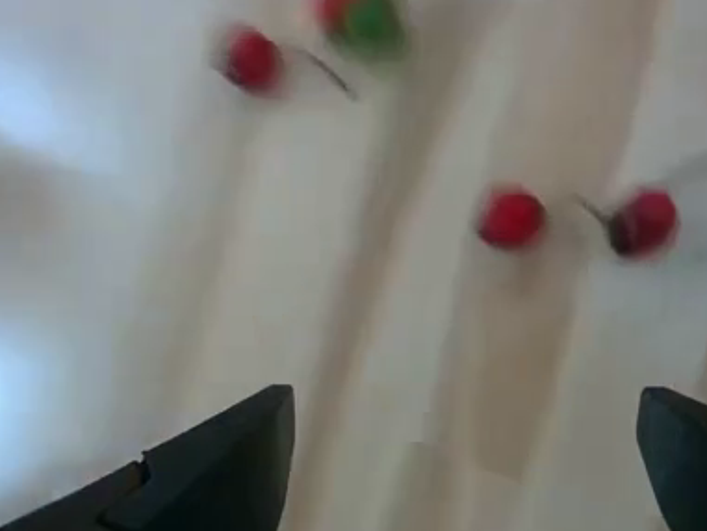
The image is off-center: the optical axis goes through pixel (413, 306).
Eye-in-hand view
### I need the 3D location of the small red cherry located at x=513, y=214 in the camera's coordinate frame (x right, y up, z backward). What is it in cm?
(3.3, 3.0, -19.8)

